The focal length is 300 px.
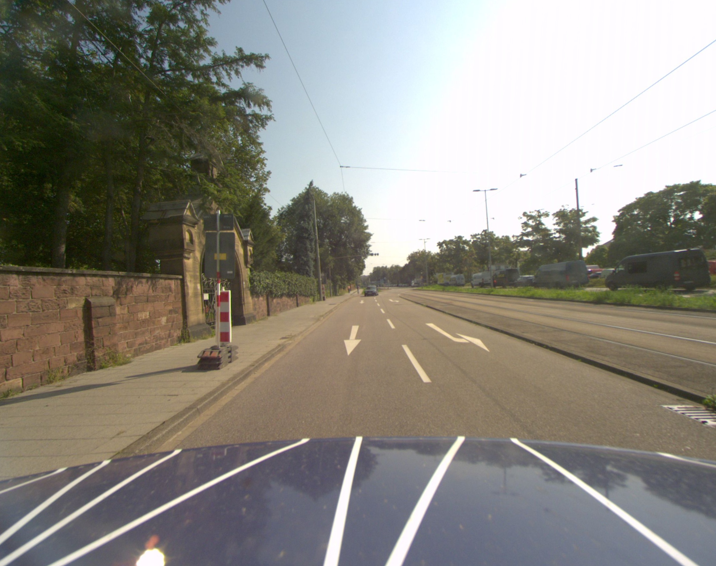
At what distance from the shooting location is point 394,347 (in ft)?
27.5

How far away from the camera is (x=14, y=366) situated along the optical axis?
461cm

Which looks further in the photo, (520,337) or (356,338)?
(356,338)

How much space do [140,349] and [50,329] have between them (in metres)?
2.08

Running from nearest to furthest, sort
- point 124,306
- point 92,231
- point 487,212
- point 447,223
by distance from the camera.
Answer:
point 124,306 → point 447,223 → point 92,231 → point 487,212

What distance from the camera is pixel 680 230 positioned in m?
42.0

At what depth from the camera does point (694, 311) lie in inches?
396

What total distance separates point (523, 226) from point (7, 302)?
140ft

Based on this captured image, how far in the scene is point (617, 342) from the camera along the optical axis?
7.50m

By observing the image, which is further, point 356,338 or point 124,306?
point 356,338

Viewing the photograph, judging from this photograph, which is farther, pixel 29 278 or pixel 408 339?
pixel 408 339

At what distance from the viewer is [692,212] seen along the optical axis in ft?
132

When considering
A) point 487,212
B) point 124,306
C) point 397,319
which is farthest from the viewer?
point 487,212

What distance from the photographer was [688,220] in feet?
136

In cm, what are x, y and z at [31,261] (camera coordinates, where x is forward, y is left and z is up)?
(3041, 3260, 220)

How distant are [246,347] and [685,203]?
59.7 meters

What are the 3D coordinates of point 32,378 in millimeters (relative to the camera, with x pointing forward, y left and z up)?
(4827, 5180, -1526)

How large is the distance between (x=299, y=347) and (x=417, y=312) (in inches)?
434

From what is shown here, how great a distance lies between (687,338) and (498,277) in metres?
37.7

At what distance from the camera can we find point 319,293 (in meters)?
32.2

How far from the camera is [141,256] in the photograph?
19.8m

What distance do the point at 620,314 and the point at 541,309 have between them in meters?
3.74

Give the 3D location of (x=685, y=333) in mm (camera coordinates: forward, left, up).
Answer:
(7938, -8673, -1324)
